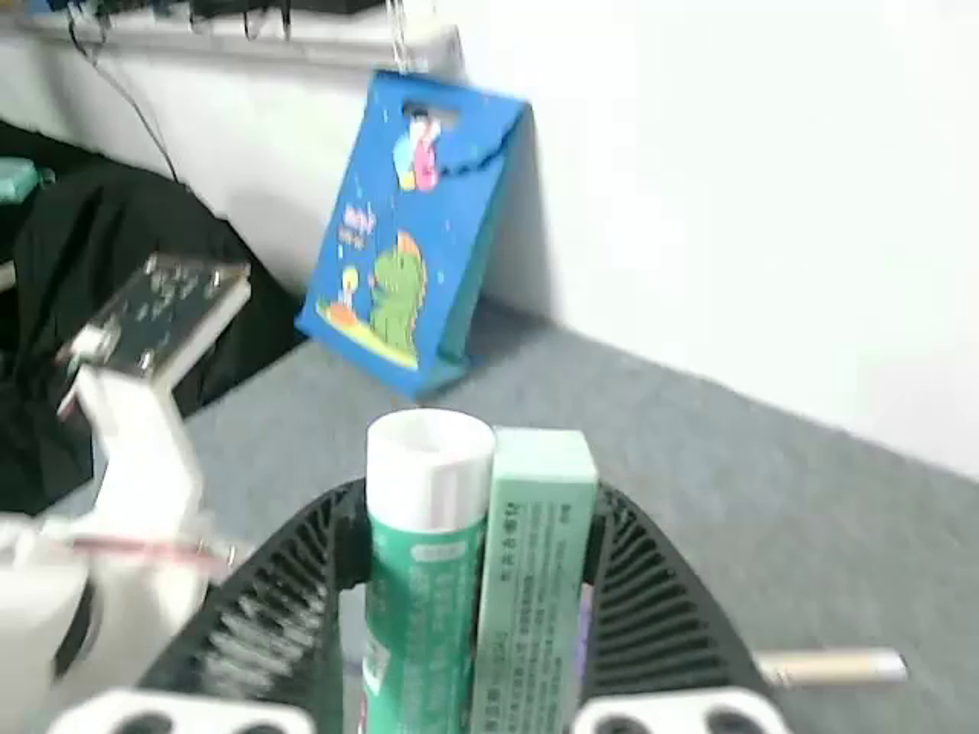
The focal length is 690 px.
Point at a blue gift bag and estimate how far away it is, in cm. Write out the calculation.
Pixel: (413, 230)
Edges: (373, 374), (450, 83)
Size in the image = sqrt((450 - 373)**2 + (374 - 83)**2) = 301 px
True size ~ 27.0 cm
Distance from the camera = focal length * true size / size in the image = 690 * 27.0 / 301 = 61.9 cm
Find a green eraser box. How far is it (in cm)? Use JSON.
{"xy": [530, 574], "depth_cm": 12.2}
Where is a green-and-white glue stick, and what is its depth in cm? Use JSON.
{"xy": [422, 589], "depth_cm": 11.8}
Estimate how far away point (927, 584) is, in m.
0.416
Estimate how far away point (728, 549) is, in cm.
45.6
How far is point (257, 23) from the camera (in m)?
0.790
